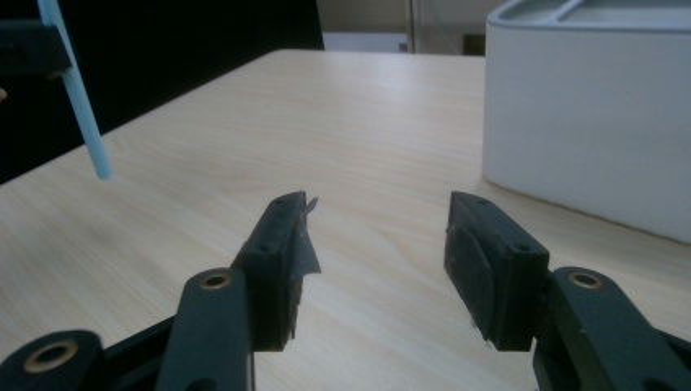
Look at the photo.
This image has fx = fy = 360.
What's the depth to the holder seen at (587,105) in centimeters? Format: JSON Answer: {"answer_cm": 18.2}
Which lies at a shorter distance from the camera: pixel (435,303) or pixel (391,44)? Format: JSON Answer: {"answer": "pixel (435,303)"}
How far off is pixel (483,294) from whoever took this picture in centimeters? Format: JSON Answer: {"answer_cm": 7.9}
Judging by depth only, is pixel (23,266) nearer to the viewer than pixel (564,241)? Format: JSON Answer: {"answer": false}
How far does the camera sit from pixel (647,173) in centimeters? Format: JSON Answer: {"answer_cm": 18.3}
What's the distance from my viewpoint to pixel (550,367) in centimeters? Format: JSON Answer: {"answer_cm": 6.8}
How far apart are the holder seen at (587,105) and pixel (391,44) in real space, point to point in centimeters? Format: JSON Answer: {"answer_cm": 236.5}
